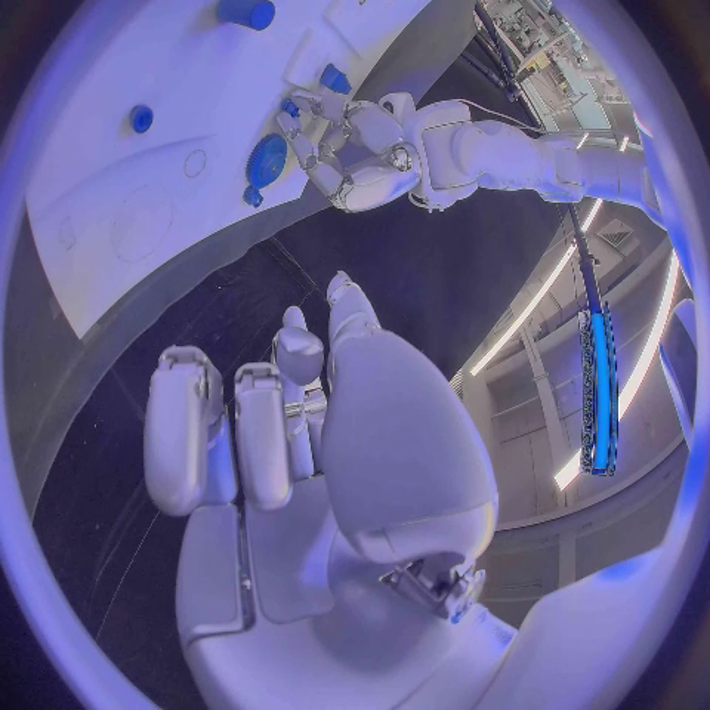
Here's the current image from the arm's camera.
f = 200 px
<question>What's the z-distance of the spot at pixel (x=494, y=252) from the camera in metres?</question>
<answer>0.778</answer>
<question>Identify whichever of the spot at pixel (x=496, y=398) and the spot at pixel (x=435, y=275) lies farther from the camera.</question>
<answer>spot at pixel (x=496, y=398)</answer>
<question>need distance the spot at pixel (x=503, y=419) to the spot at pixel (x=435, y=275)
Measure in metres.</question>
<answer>2.330</answer>
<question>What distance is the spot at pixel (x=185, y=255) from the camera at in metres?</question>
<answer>0.185</answer>
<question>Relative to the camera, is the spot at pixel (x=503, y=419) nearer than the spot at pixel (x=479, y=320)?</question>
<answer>no</answer>
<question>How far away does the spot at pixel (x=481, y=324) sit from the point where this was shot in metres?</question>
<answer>1.021</answer>
